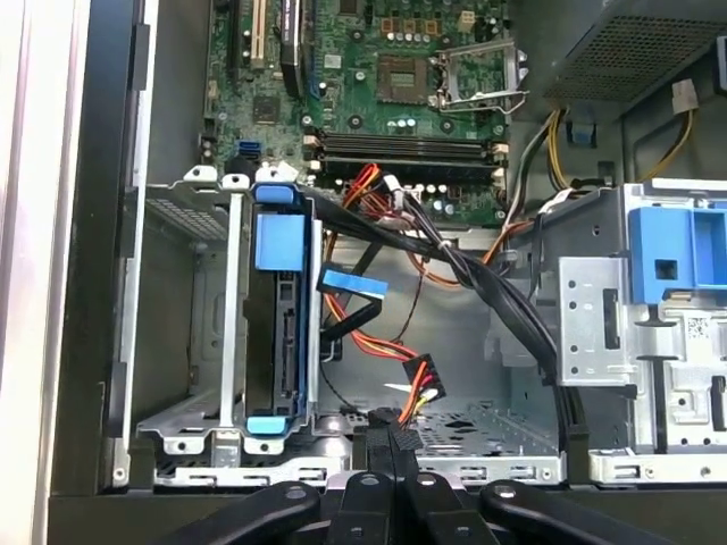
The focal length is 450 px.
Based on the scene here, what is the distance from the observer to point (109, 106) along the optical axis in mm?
194

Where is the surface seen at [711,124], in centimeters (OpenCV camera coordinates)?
(23.4, -10.2, 29.8)

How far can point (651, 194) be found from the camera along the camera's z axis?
21.6cm

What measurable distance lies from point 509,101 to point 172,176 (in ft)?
0.841

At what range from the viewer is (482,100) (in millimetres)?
359

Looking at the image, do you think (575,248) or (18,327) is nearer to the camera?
(575,248)

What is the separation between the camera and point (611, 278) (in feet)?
0.698

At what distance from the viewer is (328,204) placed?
0.281 m

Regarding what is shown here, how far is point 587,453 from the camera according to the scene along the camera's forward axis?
0.647ft

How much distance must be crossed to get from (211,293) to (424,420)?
0.190 metres

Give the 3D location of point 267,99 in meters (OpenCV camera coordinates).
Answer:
(-0.075, -0.143, 0.359)

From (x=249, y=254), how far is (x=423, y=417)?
198 mm

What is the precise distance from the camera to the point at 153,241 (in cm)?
27.0

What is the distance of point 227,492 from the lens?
0.608ft

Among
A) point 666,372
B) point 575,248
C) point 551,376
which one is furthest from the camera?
point 575,248

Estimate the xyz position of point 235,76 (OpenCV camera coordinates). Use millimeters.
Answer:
(-101, -162, 361)

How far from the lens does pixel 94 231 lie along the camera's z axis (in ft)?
0.617

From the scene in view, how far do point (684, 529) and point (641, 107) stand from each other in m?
0.309

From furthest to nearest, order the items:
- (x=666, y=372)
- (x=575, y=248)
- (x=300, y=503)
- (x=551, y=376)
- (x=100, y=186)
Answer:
(x=575, y=248) → (x=551, y=376) → (x=666, y=372) → (x=100, y=186) → (x=300, y=503)

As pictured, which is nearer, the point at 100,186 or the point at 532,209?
the point at 100,186

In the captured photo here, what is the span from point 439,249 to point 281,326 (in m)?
0.131

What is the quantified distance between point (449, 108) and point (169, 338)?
27.6 centimetres
